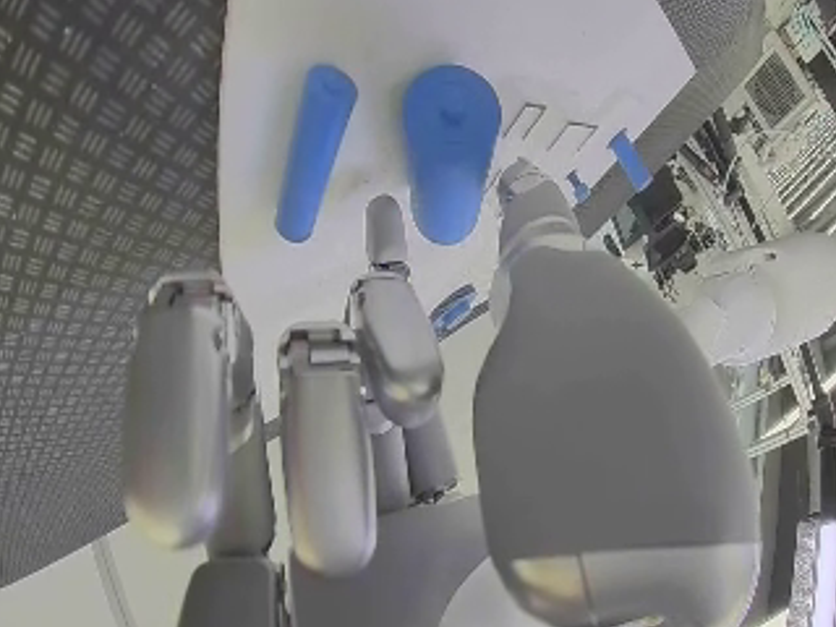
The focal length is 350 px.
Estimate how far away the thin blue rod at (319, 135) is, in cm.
9.5
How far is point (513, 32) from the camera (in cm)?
12.1
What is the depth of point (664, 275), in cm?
177.3
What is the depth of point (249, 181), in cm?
10.2
